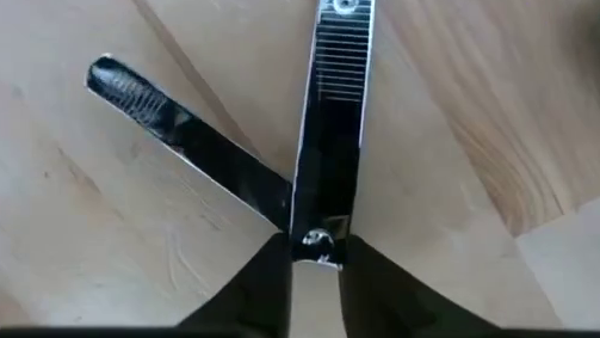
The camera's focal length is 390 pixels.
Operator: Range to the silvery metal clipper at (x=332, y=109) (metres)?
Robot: 0.094 meters
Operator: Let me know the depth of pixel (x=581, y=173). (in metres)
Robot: 0.102 meters
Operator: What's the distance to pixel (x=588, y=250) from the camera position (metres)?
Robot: 0.110 meters
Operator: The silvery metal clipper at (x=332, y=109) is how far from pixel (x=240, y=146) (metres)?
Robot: 0.026 meters
